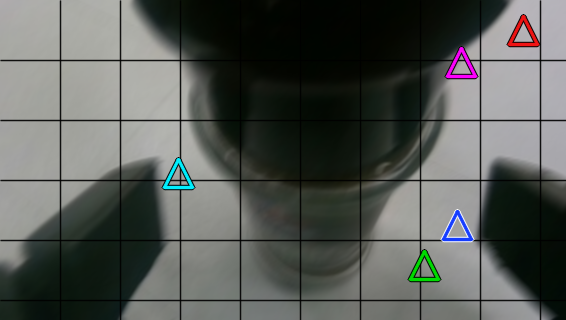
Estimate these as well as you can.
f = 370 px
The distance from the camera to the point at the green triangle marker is 12 centimetres.
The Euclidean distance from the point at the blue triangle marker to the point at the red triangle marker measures 10 centimetres.
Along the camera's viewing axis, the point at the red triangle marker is 17 centimetres out.
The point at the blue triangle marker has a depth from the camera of 13 centimetres.
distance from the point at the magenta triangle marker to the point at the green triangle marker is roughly 9 centimetres
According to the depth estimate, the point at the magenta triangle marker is 16 centimetres from the camera.
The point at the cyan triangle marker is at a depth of 15 centimetres.
